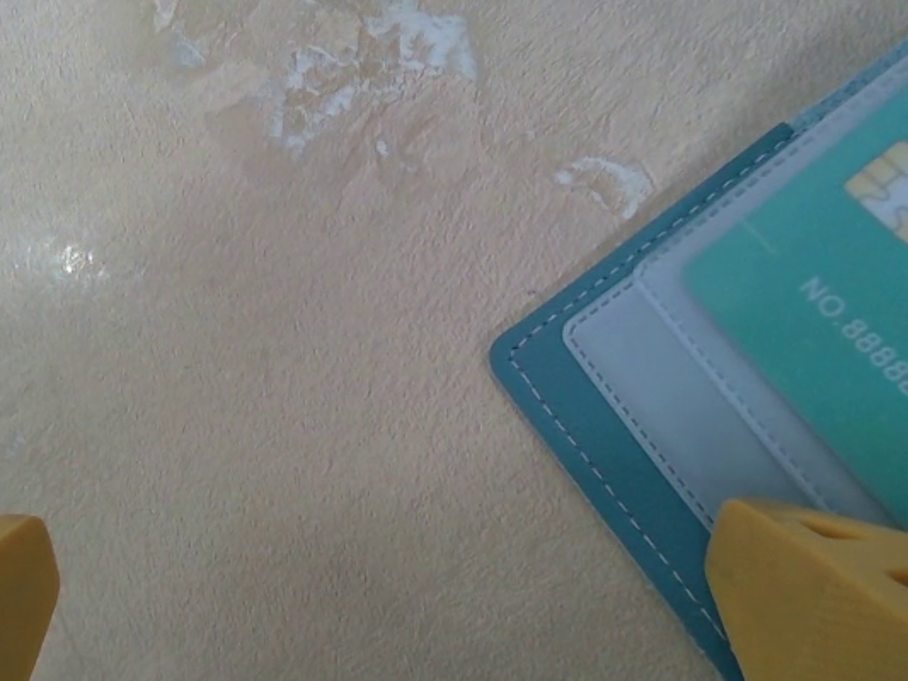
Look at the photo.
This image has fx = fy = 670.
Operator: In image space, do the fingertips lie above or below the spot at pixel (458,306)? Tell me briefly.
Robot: In the image, the fingertips are below the spot at pixel (458,306).
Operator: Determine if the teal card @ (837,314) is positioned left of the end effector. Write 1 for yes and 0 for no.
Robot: 0
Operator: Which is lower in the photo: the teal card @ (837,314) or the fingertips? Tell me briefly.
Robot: In the photo, the fingertips appear lower than the teal card @ (837,314).
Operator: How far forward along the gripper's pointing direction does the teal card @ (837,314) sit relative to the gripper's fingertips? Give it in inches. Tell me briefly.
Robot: Around 0.3 in to go.
